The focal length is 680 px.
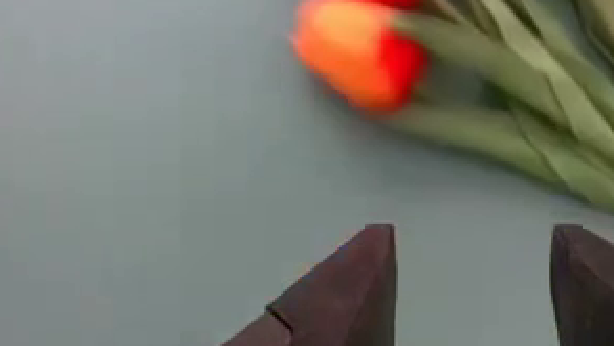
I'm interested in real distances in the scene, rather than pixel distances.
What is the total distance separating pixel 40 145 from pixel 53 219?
25 mm

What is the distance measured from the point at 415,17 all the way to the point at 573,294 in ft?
0.485

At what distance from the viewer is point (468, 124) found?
0.233m

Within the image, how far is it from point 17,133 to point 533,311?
0.182 meters

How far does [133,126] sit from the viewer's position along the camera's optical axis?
0.239 m

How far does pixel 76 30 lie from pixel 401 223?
129 millimetres

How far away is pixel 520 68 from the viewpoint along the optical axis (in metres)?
0.226

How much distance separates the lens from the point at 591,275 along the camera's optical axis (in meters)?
0.083

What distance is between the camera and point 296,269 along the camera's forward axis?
0.231 meters

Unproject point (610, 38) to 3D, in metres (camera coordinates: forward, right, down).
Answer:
(0.243, 0.116, -0.051)

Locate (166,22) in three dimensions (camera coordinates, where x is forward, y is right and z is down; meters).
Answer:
(0.248, -0.048, -0.053)

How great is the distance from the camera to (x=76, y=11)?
9.70 inches

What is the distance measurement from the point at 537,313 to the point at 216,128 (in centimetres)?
12.9

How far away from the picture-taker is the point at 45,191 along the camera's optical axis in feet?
0.763

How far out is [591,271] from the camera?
0.084 metres

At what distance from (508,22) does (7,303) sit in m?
0.187

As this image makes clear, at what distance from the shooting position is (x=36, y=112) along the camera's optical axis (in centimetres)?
23.8

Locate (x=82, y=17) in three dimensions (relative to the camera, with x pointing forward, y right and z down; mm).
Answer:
(246, -75, -54)
